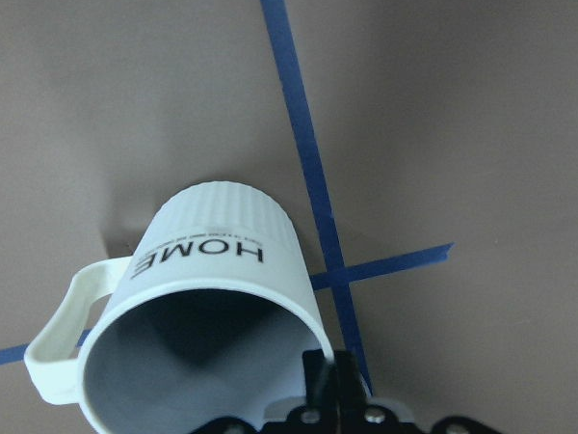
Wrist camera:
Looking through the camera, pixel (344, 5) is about nineteen centimetres away.
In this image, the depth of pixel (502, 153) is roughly twenty-two centimetres.
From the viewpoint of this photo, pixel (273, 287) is fourteen centimetres away.
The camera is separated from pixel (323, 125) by twenty-one centimetres.
